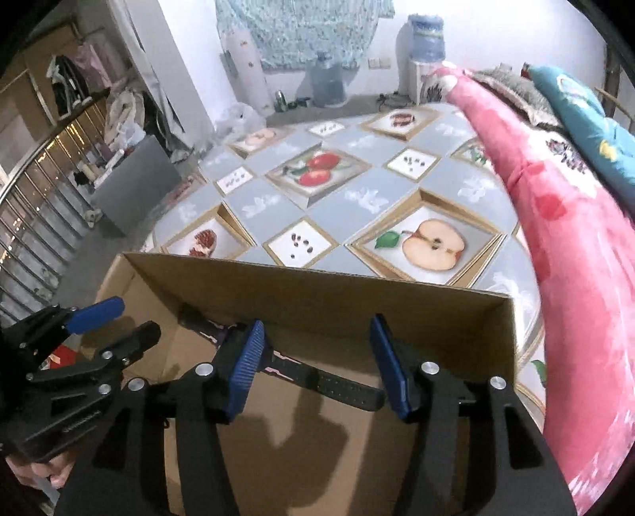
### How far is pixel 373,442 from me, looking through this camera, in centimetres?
15.4

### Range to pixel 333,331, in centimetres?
19.5

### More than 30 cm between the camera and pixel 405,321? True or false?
False

